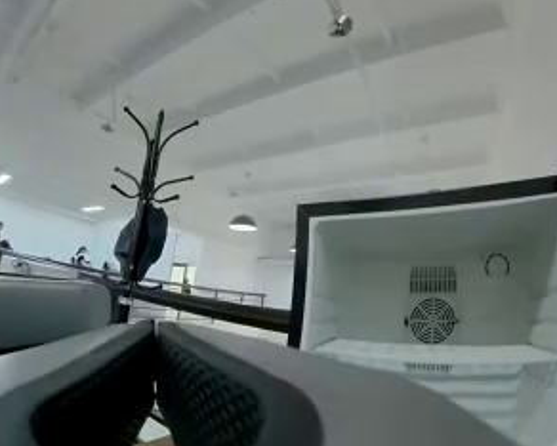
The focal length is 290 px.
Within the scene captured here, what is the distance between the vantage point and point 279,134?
16.979 feet

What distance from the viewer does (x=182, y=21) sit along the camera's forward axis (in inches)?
114.76

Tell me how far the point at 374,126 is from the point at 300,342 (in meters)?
4.926

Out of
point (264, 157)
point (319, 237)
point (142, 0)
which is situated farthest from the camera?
point (264, 157)

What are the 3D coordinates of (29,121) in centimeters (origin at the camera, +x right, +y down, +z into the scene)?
(-424.3, -176.8, 351.6)

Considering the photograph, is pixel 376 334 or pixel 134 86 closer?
pixel 376 334

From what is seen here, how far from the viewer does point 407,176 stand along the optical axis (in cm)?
611.7

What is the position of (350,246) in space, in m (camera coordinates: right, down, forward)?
(0.162, 0.054, 0.701)

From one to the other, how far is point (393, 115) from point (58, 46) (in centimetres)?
527.4

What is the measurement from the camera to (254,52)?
354.1 centimetres

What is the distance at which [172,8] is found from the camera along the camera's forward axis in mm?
2711

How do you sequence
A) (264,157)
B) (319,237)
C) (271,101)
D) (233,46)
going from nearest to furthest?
1. (319,237)
2. (233,46)
3. (271,101)
4. (264,157)

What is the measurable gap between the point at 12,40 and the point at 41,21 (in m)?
0.730

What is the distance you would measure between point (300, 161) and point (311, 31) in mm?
2772

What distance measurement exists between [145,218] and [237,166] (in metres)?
4.809

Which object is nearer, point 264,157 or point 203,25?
point 203,25

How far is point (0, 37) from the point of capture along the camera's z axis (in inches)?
85.99

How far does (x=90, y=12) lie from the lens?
2.425 m

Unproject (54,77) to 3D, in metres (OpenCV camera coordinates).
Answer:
(-3.405, -2.348, 3.213)

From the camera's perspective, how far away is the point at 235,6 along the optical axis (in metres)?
2.802

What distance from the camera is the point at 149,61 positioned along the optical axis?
10.771 feet

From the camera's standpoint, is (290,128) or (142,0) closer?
(142,0)

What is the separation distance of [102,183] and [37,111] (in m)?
1.948
